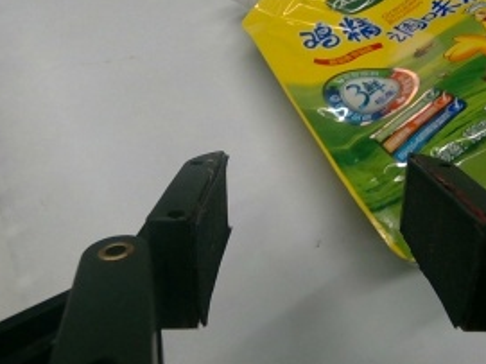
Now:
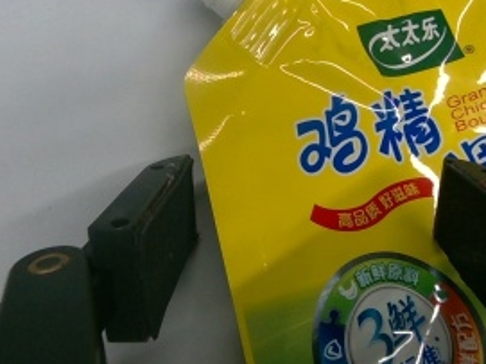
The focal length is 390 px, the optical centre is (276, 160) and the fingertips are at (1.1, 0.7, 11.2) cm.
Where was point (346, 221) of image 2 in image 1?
[333, 62]
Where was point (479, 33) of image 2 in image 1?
out of view
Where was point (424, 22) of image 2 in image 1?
out of view
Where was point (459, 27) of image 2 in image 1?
out of view
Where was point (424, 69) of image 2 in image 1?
[365, 9]
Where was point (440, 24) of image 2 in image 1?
out of view
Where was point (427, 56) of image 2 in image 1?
[366, 4]
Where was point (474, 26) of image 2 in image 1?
out of view
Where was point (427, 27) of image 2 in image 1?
out of view
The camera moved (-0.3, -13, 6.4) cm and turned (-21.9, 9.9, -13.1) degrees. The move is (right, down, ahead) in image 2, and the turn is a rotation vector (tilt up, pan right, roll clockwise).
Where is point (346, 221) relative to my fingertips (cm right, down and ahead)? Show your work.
Same point in image 1: (333, 62)
Lens distortion: small
With the camera's turn undone = (333, 62) rotated by (21.9, -9.9, 13.1) degrees = (313, -107)
Disparity in y = -107 - 221 = -328 px
Pixels from centre = -107 - 160 = -267 px
Depth = (focal length · move down - pixels from centre · move ahead) / disparity = (390 · (-13) - (-267) · 6.4) / (-328) = (-5070 - (-1708.8)) / (-328) = -3361.2 / (-328) = 10.2 cm
Right of the camera = (x - centre x) · depth / focal length = (346 - 276) · 10.2 / 390 = 1.8 cm
Down from the camera = (y - centre y) · depth / focal length = (221 - 160) · 10.2 / 390 = 1.6 cm
Offset = (right, down, depth) - fingertips = (1.8, 1.6, 10.2) - (1.1, 0.7, 11.2) = (0.7, 0.9, -1.0) cm
Between the fingers? yes
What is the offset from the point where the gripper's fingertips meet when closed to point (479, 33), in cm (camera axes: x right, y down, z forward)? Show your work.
Same point in image 1: out of view, so can't triangulate
Estimated depth ≈ 12.5 cm
Right of the camera = (x - centre x) · depth / focal length = (479 - 276) · 12.5 / 390 = 6.5 cm
Down from the camera = (y - centre y) · depth / focal length = (33 - 160) · 12.5 / 390 = -4.1 cm
Offset = (right, down, depth) - fingertips = (6.5, -4.1, 12.5) - (1.1, 0.7, 11.2) = (5.4, -4.8, 1.3) cm
Between the fingers? no
